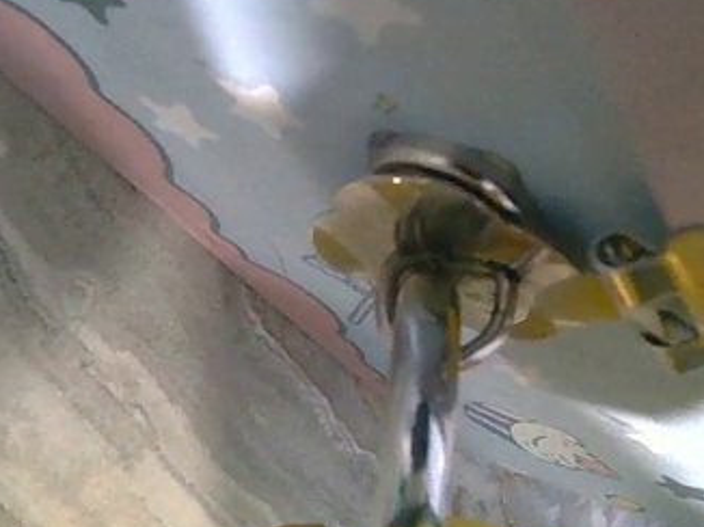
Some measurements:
### Checking: how far is the point at (225, 253) from my camera right now?
around 10.0 cm

### If you measured straight from the point at (76, 204) to the point at (143, 478) with a ruler, what would you get?
around 3.5 cm

### distance from the point at (245, 188) to the point at (33, 212)?
around 2.2 cm

### Please report the distance between the lens and the point at (143, 478).
around 10.1 cm

### Along the viewing direction, how far away is the point at (141, 154)?
around 8.3 cm

### What is the true 3D distance from the point at (141, 154) to the point at (225, 253)?
around 2.1 cm

### How far back from the lens is the point at (33, 212)?
around 8.3 cm

### depth of the point at (65, 57)
around 7.0 cm

